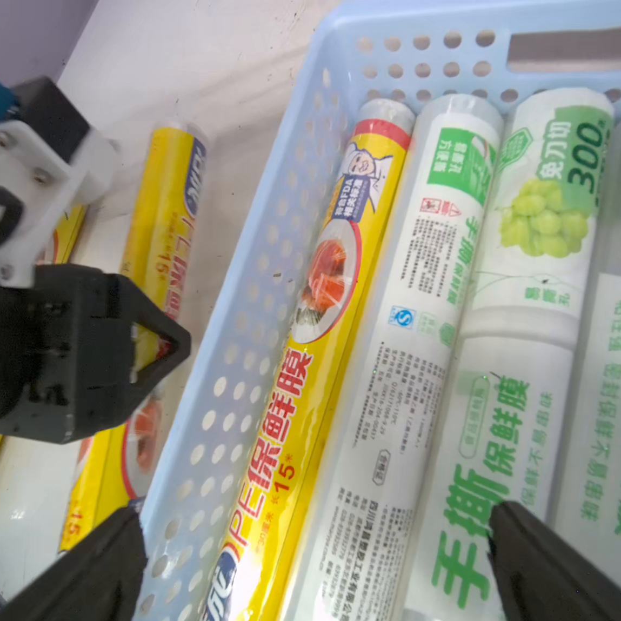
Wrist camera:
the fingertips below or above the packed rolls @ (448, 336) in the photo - Below
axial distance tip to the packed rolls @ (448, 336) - 8.6 centimetres
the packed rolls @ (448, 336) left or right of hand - Right
